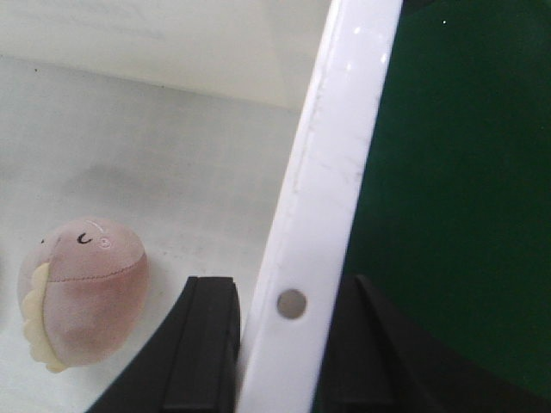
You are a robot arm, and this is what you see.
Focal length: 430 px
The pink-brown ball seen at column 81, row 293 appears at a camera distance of 24.4 cm.
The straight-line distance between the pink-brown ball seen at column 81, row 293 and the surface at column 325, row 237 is 19.8 cm.
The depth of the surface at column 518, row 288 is 35.7 cm.
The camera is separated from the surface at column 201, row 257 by 31.4 cm.
